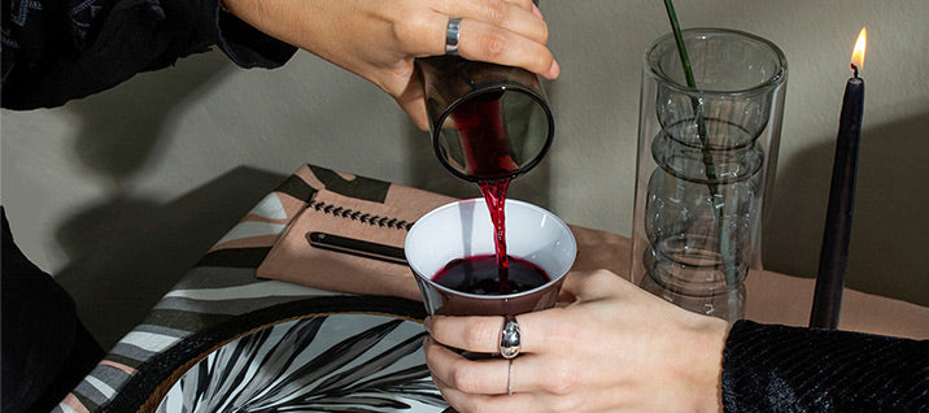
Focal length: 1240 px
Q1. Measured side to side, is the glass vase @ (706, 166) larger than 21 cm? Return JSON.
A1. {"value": false}

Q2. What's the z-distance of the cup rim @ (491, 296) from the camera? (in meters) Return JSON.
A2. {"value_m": 0.633}

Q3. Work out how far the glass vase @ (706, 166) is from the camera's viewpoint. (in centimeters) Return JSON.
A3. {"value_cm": 74.8}

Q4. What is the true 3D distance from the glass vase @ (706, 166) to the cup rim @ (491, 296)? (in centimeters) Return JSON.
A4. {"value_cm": 18.9}

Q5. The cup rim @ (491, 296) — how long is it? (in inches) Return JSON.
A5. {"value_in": 3.6}

